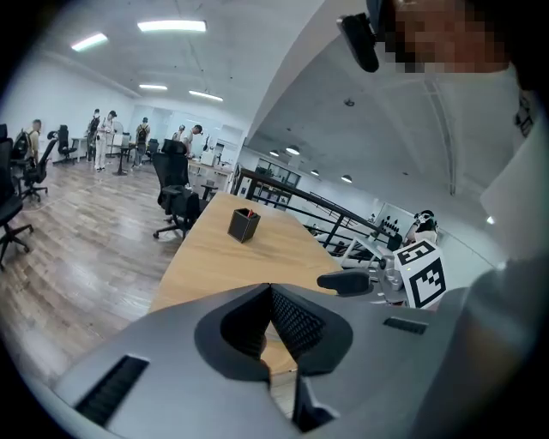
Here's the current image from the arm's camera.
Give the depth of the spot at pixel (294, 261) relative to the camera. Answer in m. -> ~0.58 m.
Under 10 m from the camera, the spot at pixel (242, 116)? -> Yes.
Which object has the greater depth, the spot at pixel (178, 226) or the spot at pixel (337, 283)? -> The spot at pixel (178, 226).
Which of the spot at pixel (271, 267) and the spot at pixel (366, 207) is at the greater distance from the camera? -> The spot at pixel (366, 207).
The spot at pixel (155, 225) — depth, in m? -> ~1.40 m.
